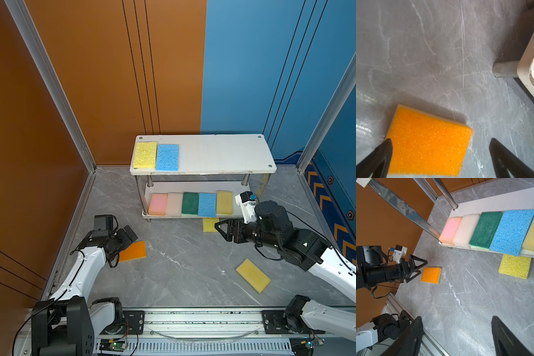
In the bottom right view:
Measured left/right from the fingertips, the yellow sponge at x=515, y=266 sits 17.5 centimeters right.
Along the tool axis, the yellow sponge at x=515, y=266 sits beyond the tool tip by 19.7 centimeters.
